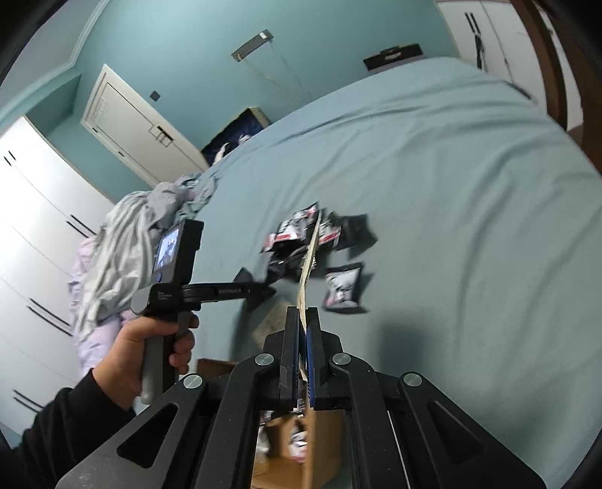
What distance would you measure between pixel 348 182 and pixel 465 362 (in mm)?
352

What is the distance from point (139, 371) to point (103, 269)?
680 mm

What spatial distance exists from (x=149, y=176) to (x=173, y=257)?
2845 millimetres

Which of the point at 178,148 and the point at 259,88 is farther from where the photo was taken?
the point at 178,148

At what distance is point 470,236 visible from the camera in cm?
23.2

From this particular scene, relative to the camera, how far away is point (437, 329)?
20.8 centimetres

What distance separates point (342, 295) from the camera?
0.296 meters

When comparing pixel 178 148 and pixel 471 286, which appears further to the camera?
pixel 178 148

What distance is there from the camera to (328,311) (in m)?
0.300

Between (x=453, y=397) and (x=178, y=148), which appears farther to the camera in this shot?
(x=178, y=148)

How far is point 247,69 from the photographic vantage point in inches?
52.96

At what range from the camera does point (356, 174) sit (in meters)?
0.413

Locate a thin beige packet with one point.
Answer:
(310,260)

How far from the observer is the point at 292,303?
1.111 ft

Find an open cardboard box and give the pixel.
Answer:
(283,443)

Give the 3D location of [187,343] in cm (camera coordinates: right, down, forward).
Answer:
(-13.1, 10.5, 23.5)

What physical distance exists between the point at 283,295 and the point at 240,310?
98 mm

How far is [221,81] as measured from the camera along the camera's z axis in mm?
1435

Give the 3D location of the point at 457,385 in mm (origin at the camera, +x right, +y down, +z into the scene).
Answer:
(156, 132, 163)
